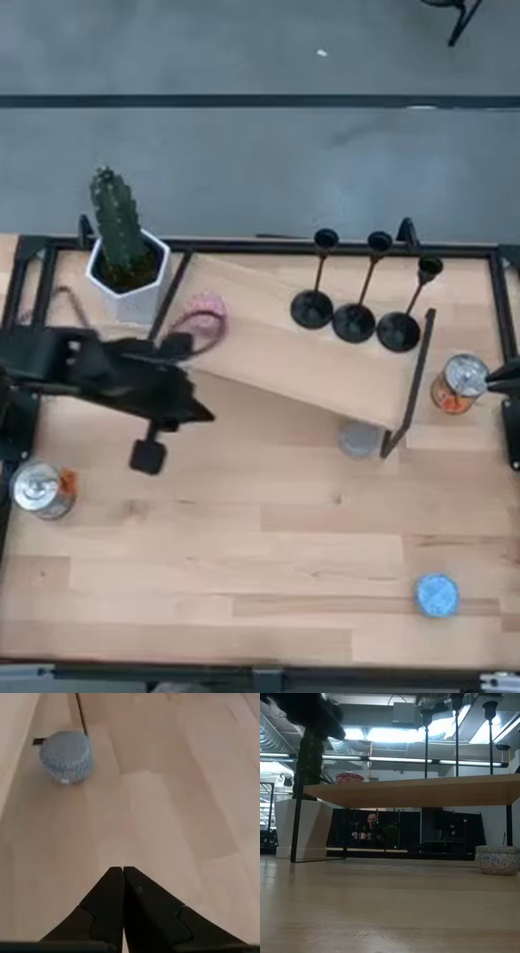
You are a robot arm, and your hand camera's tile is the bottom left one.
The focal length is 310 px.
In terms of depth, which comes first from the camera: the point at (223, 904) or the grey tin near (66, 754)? the point at (223, 904)
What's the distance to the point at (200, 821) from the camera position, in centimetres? approx. 34.7 cm
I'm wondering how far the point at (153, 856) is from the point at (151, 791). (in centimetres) approx. 8.3 cm
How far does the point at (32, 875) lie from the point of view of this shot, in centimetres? approx. 31.9 cm
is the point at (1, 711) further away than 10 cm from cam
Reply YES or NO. YES
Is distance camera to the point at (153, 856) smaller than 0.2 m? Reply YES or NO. NO
